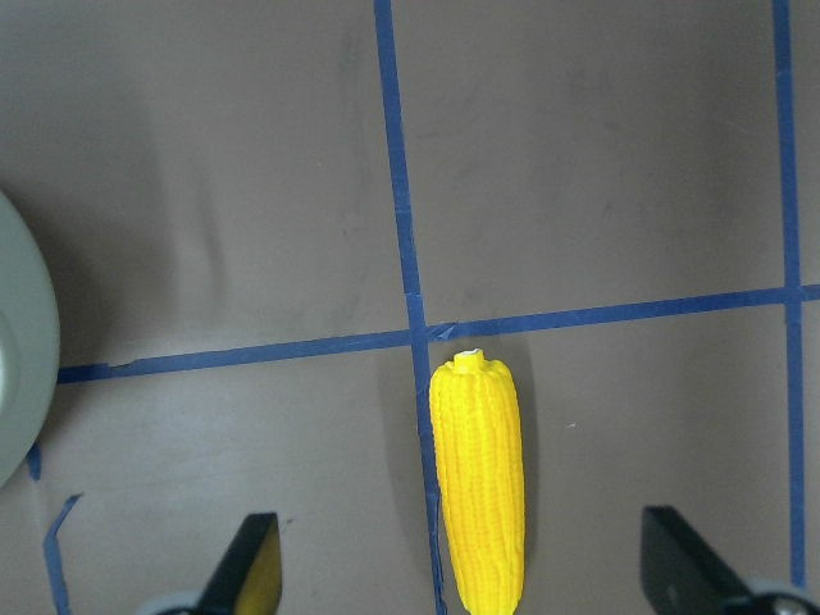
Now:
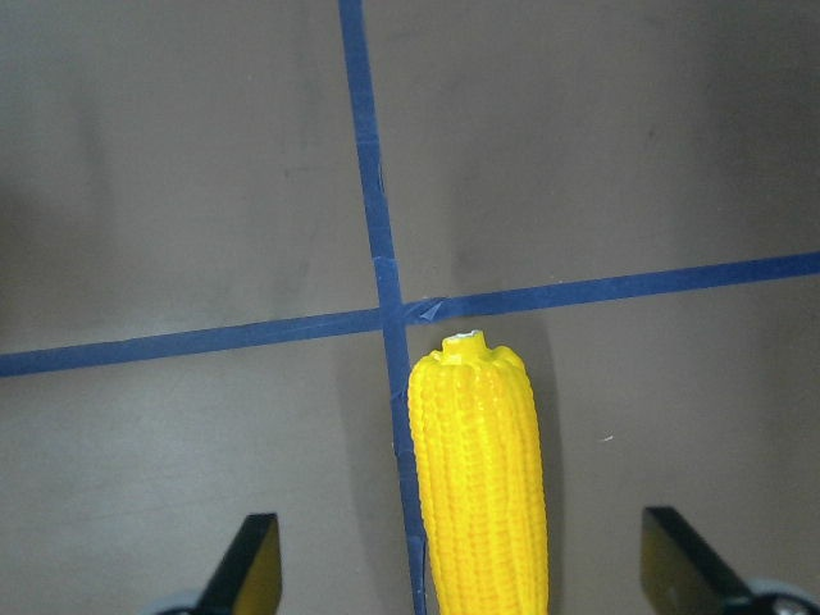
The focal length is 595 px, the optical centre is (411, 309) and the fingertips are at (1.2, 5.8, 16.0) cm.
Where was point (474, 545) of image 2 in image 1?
[473, 497]
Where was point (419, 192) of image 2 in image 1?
[439, 247]
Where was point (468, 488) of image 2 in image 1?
[470, 458]
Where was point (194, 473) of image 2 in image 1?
[274, 445]
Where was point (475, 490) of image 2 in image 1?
[475, 459]
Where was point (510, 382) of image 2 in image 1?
[500, 386]
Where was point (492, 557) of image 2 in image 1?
[485, 505]
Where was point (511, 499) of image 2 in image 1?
[499, 466]
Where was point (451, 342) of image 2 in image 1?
[460, 357]
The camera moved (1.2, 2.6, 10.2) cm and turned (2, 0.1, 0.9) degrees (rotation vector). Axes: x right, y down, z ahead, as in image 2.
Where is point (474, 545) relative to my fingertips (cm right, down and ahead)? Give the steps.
Same point in image 1: (473, 497)
Lens distortion: small
Corrected for the turn = (473, 497) rotated by (-2, -0.1, -0.9) degrees = (476, 519)
Disparity in y = 519 - 545 = -26 px
Pixels from centre = 519 - 309 = 210 px
Depth = (focal length * move down - pixels from centre * move ahead) / disparity = (595 * 2.6 - 210 * 10.2) / (-26) = (1547 - 2142) / (-26) = -595 / (-26) = 22.9 cm
Right of the camera = (x - centre x) * depth / focal length = (474 - 411) * 22.9 / 595 = 2.4 cm
Down from the camera = (y - centre y) * depth / focal length = (545 - 309) * 22.9 / 595 = 9.1 cm
From the fingertips = (right, down, depth) - fingertips = (2.4, 9.1, 22.9) - (1.2, 5.8, 16.0) = (1.2, 3.3, 6.9) cm
Between the fingers? no
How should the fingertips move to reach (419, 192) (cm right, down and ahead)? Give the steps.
Same point in image 1: (439, 247)
Lens distortion: small
Corrected for the turn = (439, 247) rotated by (-2, -0.1, -0.9) degrees = (437, 268)
Disparity in y = 268 - 192 = 76 px
Pixels from centre = 268 - 309 = -41 px
Depth = (focal length * move down - pixels from centre * move ahead) / disparity = (595 * 2.6 - (-41) * 10.2) / 76 = (1547 - (-418.2)) / 76 = 1965.2 / 76 = 25.9 cm
Right of the camera = (x - centre x) * depth / focal length = (419 - 411) * 25.9 / 595 = 0.3 cm
Down from the camera = (y - centre y) * depth / focal length = (192 - 309) * 25.9 / 595 = -5.1 cm
From the fingertips = (right, down, depth) - fingertips = (0.3, -5.1, 25.9) - (1.2, 5.8, 16.0) = (-0.9, -10.9, 9.9) cm
Between the fingers? no
